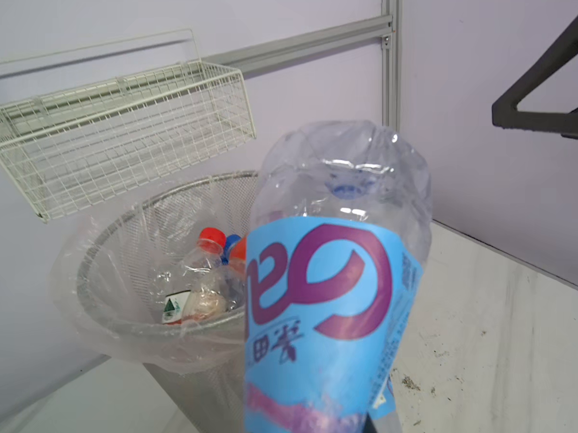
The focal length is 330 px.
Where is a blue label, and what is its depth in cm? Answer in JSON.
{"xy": [332, 273], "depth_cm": 7.7}
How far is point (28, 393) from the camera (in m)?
0.567
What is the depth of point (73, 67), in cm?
43.6
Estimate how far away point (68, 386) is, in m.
0.560
